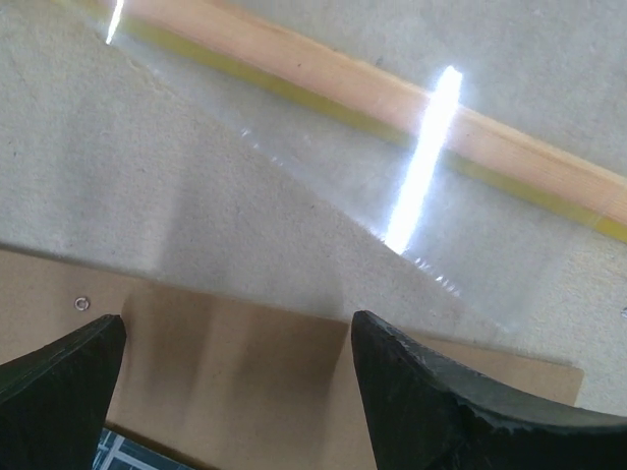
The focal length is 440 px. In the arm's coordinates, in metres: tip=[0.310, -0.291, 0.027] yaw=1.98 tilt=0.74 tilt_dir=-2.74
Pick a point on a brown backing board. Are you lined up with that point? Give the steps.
Brown backing board: pixel (237, 392)
Where the gripper would land, going straight down: (238, 314)
Offset right in the image ≈ -0.001 m
Offset up in the image ≈ -0.029 m
Image right, in the arm's axes = (cos(yaw), sin(yaw)) = (cos(1.98), sin(1.98)) = (-0.398, 0.917)
Image up, in the arm's axes = (-sin(yaw), cos(yaw)) = (-0.917, -0.398)
Move = offset right × image right + offset up × image up = -0.001 × (-0.398, 0.917) + (-0.029) × (-0.917, -0.398) = (0.027, 0.011) m
Target = tip + move = (0.310, -0.291) + (0.027, 0.011) = (0.337, -0.280) m
Length of the move = √(0.027² + 0.011²) = 0.029 m
Lined up (within 0.02 m)? 0.029 ≥ 0.02, so no
